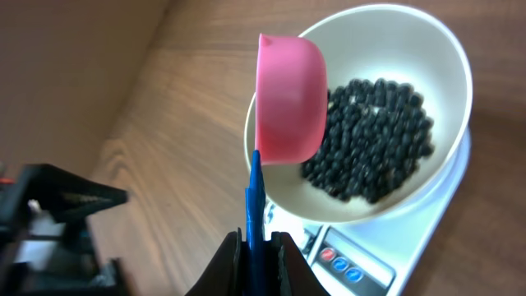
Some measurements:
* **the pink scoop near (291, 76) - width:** 0.035 m
